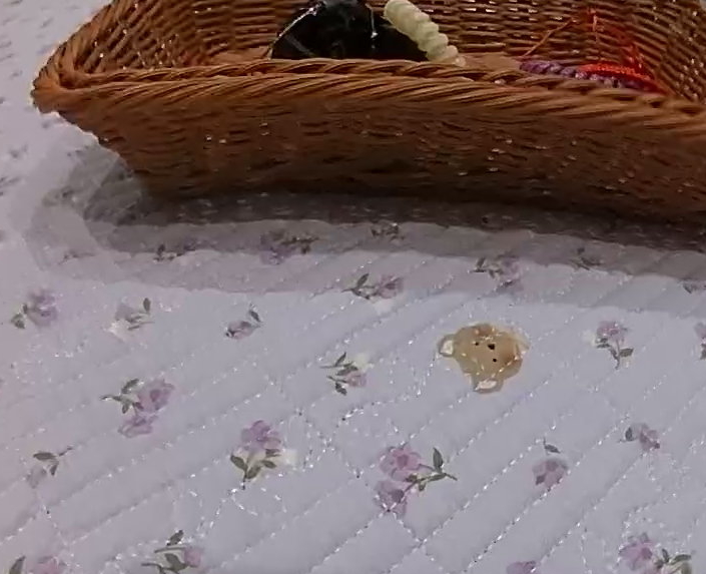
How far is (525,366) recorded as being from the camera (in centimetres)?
16.0

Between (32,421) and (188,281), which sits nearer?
(32,421)

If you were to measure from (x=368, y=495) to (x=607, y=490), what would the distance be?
5.7 cm

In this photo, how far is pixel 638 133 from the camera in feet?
0.55

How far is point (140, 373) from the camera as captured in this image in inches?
6.00

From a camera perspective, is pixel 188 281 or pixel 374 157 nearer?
pixel 188 281

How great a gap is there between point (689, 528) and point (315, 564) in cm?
8.8

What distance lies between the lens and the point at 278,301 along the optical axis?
176 mm

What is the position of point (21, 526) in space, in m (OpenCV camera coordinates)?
(-0.076, 0.047, 0.116)

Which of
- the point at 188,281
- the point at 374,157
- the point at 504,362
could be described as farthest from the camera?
the point at 374,157

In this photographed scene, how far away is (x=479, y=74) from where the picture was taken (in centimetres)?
16.9

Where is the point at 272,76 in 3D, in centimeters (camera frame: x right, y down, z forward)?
(-2.3, -5.9, 16.4)

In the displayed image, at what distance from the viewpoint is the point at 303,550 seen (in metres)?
0.12

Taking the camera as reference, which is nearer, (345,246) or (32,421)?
(32,421)

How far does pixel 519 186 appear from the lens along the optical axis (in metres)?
0.21

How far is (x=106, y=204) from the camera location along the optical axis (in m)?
0.21

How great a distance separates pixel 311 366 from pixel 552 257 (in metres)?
0.09

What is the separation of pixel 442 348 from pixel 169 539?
0.09m

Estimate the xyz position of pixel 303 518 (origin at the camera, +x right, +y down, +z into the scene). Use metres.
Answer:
(-0.011, 0.048, 0.124)

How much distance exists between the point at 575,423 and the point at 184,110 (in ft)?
0.45

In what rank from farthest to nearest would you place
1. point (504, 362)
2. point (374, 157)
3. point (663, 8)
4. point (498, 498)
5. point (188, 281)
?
point (663, 8)
point (374, 157)
point (188, 281)
point (504, 362)
point (498, 498)

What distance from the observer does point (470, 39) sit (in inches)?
12.35

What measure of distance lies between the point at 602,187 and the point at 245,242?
0.405ft
